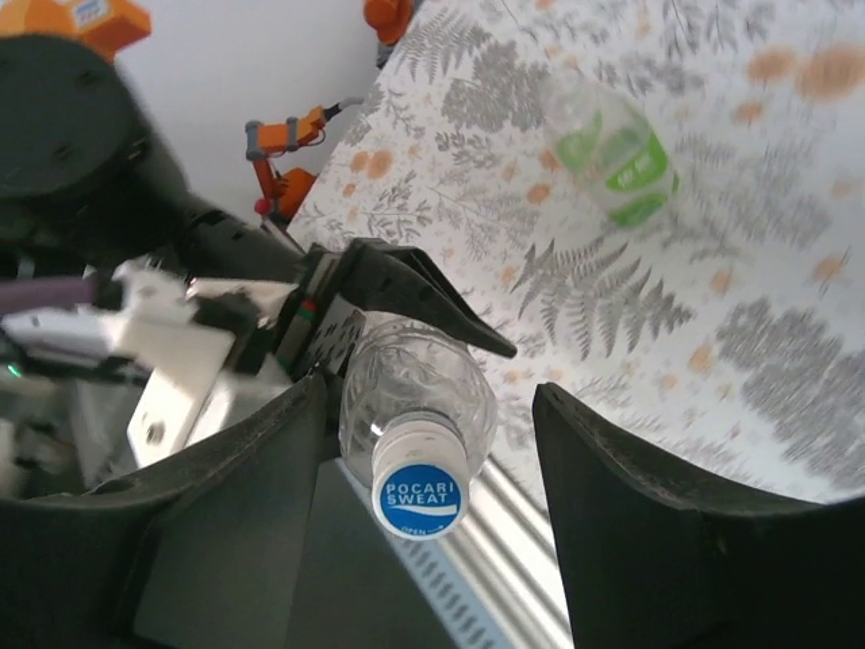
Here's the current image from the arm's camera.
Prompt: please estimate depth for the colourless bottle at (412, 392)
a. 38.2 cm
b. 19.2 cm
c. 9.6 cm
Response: b.

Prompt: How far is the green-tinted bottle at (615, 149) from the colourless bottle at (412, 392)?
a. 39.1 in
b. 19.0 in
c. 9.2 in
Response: c.

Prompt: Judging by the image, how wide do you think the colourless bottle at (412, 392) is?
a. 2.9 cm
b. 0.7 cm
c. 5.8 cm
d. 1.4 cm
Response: c.

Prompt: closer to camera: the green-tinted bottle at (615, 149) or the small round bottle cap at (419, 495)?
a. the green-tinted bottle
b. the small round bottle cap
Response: b.

